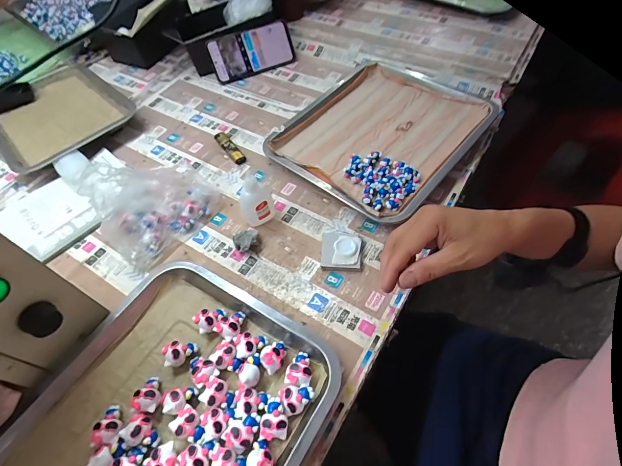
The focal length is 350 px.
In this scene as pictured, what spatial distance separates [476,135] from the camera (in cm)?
52.2

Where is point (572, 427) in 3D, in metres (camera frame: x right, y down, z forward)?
(0.265, 0.198, 0.355)

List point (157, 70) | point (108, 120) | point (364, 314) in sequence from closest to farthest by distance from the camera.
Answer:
point (364, 314) → point (108, 120) → point (157, 70)

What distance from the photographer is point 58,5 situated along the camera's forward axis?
80.7 centimetres

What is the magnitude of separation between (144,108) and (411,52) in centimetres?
48.7

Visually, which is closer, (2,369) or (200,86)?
(2,369)

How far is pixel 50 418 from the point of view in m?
0.350

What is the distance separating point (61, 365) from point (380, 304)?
0.362m

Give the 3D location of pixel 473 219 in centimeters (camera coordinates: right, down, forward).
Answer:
(15.1, -1.2, 32.6)

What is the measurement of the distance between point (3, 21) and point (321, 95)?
818 mm

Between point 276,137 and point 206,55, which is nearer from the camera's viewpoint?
point 276,137

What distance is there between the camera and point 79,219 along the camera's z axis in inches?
19.75

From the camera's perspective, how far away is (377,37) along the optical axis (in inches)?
25.36

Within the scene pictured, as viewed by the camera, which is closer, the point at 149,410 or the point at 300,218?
the point at 149,410

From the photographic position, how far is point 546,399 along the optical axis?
0.385 m

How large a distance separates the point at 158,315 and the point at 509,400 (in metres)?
0.468

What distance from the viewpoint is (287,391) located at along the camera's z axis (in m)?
0.341

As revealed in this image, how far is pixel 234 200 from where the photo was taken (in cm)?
51.3

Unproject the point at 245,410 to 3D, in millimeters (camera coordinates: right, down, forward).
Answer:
(-62, 170, 333)

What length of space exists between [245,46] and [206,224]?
351 millimetres

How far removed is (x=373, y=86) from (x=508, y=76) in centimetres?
22.3

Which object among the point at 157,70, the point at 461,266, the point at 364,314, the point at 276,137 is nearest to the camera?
the point at 461,266

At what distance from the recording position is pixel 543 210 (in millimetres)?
357
